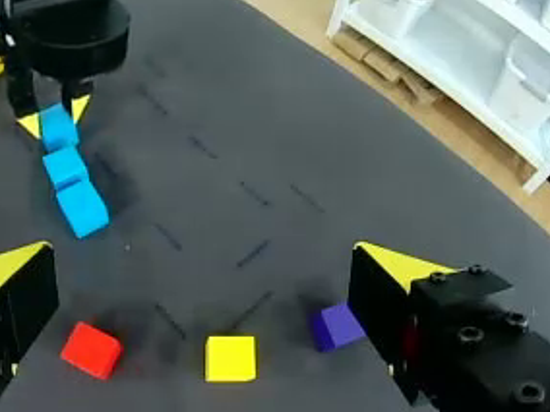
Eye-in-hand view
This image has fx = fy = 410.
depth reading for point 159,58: 42 centimeters
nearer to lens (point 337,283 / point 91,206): point 91,206
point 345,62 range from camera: 161 centimeters
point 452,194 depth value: 41 centimeters
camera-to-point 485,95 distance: 141 centimeters
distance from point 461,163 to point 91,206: 38 centimeters
